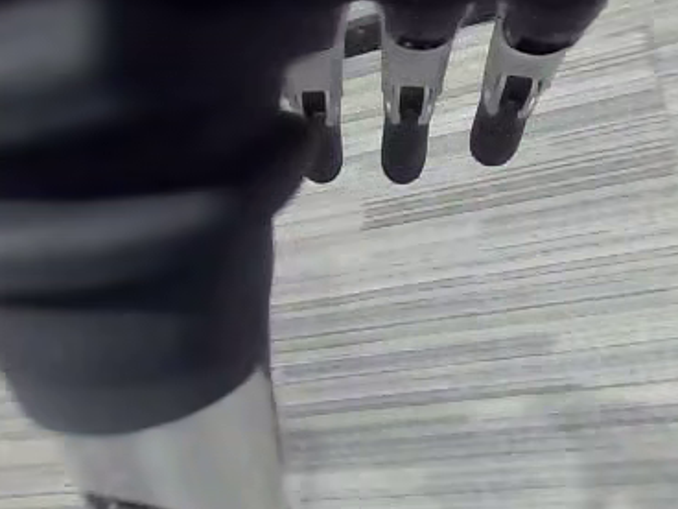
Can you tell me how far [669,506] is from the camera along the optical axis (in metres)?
0.492

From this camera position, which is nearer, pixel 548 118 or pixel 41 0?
pixel 41 0

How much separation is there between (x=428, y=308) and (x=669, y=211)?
0.885 ft

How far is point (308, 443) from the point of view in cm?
62.5

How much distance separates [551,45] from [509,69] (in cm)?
2.0

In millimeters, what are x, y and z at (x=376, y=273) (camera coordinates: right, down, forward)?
(45, 24, 671)

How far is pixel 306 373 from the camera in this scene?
65.7cm

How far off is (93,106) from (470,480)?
58.9cm

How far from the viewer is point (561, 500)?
1.714 ft

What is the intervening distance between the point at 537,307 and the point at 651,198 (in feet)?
0.541

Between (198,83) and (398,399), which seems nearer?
(198,83)

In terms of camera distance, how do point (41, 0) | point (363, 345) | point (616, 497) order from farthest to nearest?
point (363, 345)
point (616, 497)
point (41, 0)

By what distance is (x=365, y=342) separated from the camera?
64.6 cm

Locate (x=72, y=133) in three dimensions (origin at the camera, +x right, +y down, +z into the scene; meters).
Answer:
(-0.020, -0.009, 0.043)

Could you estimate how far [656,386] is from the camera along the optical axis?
529 mm

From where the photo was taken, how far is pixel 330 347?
0.658 meters

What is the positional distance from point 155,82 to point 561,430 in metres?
0.585

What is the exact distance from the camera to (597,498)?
51.3 cm

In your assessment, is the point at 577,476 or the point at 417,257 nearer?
the point at 577,476

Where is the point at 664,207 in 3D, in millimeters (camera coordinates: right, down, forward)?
(340, -49, 588)

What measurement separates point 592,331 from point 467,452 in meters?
0.180

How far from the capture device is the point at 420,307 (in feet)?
2.093

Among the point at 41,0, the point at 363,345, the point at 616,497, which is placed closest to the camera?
the point at 41,0
